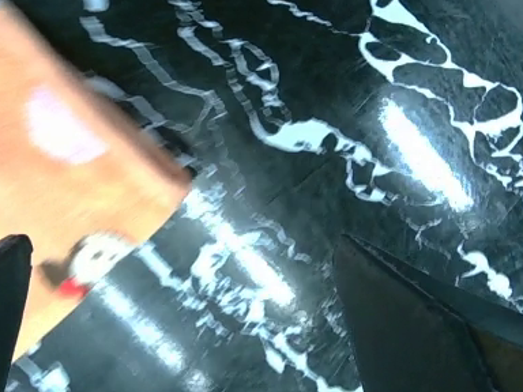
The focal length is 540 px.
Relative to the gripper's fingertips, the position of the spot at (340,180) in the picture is higher.
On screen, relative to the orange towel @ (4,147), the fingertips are lower.
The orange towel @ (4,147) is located 13.8 centimetres from the end effector's fingertips.
